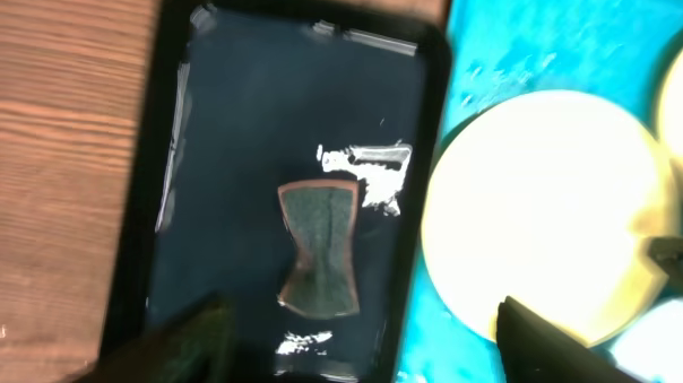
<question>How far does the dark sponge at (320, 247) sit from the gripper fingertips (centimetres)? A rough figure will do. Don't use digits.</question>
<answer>Sixteen centimetres.</answer>
